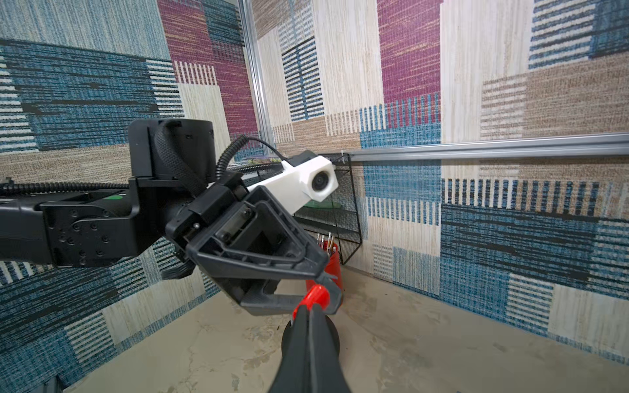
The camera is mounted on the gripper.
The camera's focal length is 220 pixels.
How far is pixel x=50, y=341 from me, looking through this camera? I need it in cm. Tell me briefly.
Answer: The camera is separated from pixel x=50, y=341 by 52.8 cm.
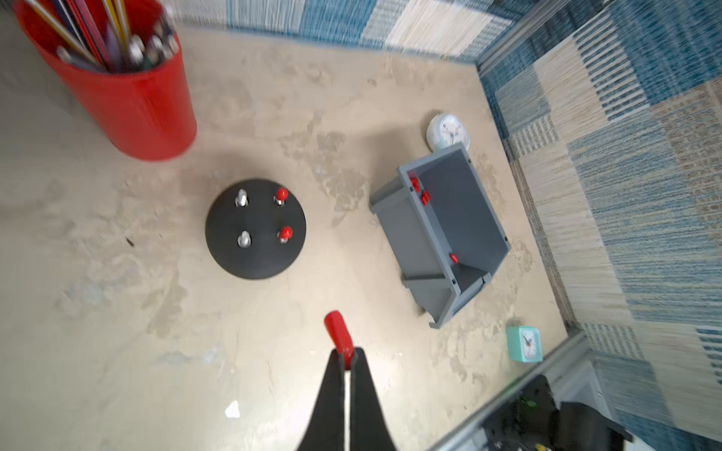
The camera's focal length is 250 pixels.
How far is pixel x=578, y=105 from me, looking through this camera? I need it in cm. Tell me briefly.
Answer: The camera is separated from pixel x=578, y=105 by 57.9 cm.
